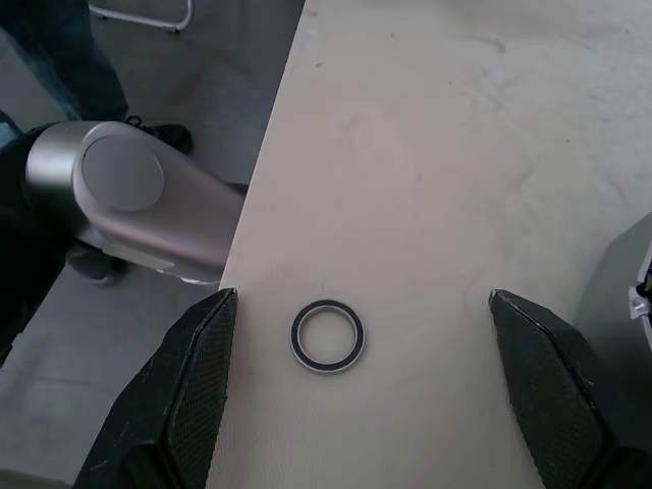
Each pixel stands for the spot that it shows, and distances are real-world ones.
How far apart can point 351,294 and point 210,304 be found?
3.9 cm

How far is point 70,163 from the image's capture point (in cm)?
26.4

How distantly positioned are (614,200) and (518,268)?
0.044 metres

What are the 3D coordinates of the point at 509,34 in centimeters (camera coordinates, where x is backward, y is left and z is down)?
(-16.8, -8.0, -8.8)

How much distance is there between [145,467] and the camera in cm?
6.1

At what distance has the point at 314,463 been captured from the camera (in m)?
0.092

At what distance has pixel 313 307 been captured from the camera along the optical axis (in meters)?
0.109

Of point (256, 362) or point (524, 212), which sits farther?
point (524, 212)

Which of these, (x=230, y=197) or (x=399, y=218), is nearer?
(x=399, y=218)

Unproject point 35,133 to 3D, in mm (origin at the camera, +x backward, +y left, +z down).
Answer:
(-282, 202, -78)

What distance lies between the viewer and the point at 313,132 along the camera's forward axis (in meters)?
0.140

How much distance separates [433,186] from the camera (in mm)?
130

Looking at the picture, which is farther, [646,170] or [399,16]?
[399,16]

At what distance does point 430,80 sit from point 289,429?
13.0 centimetres

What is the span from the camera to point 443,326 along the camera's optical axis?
0.108 metres

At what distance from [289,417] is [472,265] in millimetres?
66

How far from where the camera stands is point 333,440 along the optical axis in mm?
95
